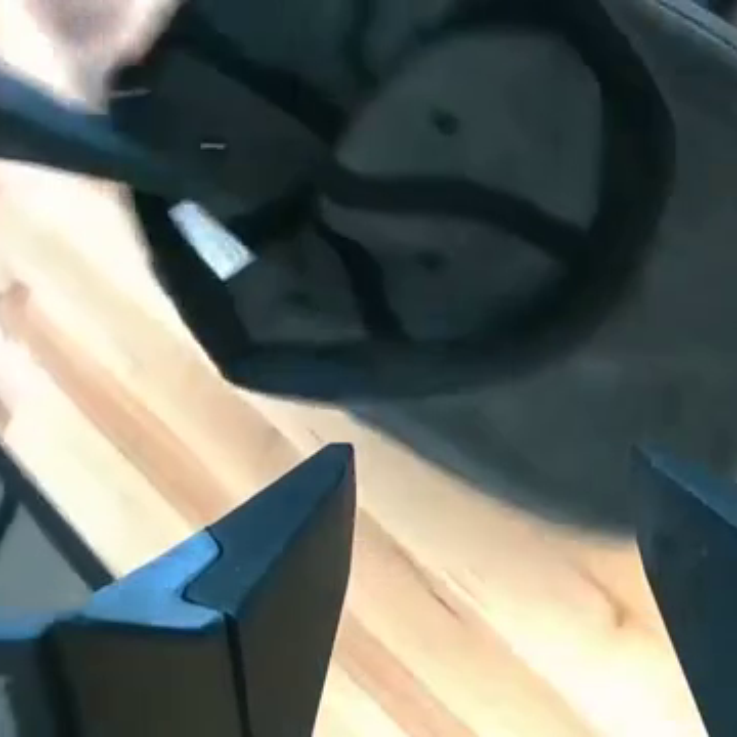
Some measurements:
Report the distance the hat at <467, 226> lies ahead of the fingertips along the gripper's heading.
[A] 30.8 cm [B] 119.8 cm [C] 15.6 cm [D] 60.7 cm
C
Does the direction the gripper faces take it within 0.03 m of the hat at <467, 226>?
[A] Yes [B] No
A
